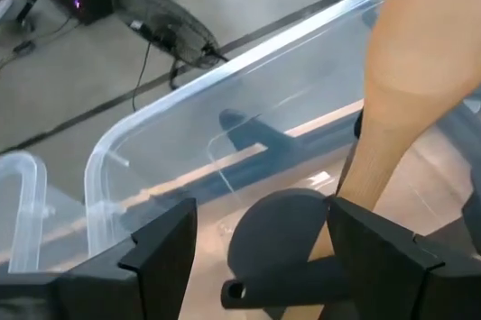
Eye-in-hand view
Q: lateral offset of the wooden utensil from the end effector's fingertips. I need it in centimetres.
right by 9.7 centimeters
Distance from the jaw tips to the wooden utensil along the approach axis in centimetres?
7.3 centimeters
